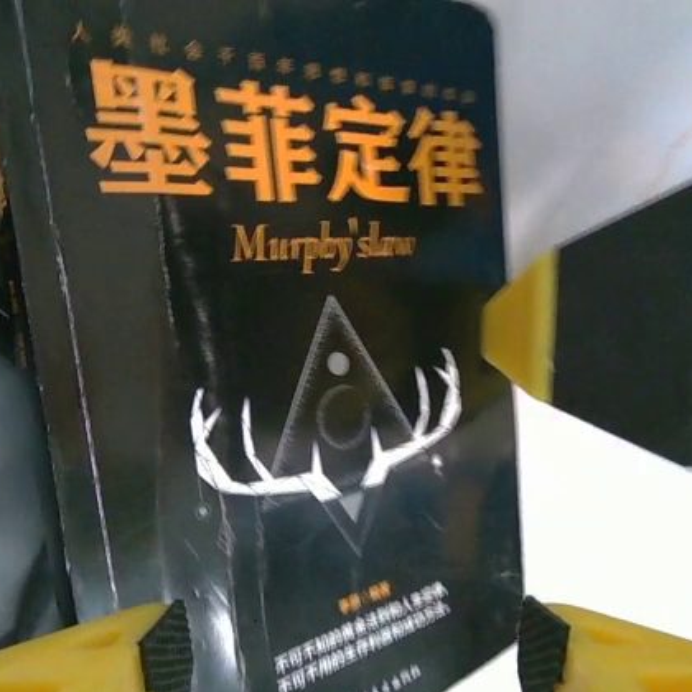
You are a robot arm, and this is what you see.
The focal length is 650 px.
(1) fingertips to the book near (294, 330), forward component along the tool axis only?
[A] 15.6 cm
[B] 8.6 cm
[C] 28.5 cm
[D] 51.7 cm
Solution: [B]
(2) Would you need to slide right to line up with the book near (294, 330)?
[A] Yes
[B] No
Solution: [B]
